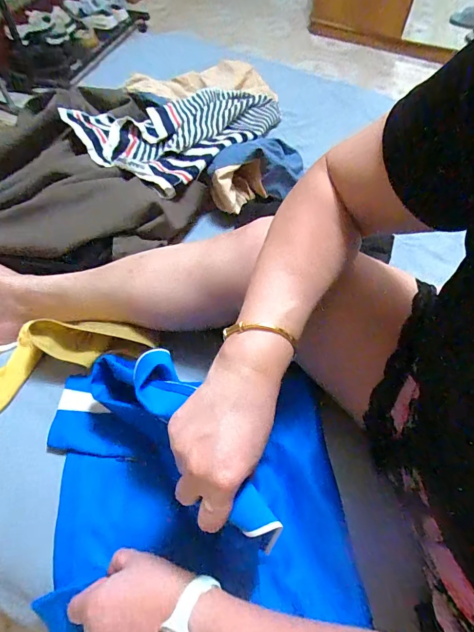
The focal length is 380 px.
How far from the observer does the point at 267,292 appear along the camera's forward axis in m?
0.344

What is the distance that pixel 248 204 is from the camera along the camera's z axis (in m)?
0.675

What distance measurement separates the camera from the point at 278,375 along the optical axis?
1.048 feet

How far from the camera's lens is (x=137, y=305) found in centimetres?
50.8

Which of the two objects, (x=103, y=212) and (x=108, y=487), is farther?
(x=103, y=212)

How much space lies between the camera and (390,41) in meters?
1.951

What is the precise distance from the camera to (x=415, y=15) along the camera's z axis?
201.5 centimetres

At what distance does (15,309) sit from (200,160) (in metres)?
0.380

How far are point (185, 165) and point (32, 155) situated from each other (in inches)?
9.34

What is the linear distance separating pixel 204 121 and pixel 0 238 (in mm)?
422

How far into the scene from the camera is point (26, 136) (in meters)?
0.591

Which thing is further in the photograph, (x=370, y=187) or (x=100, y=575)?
(x=100, y=575)

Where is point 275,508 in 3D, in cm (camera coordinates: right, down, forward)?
(4.5, 22.6, 44.3)

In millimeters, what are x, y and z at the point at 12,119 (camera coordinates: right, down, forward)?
(-1000, -876, 1683)

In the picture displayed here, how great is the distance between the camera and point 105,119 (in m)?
0.696

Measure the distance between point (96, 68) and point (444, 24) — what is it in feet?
6.376

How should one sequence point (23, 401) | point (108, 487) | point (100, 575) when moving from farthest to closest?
point (23, 401)
point (108, 487)
point (100, 575)

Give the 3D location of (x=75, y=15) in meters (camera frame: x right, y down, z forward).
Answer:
(-0.759, -1.412, 1.775)

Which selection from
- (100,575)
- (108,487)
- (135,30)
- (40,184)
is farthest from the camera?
(135,30)

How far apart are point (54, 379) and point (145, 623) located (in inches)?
12.71

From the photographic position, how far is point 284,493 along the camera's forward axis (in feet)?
1.483

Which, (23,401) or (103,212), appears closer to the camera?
(23,401)
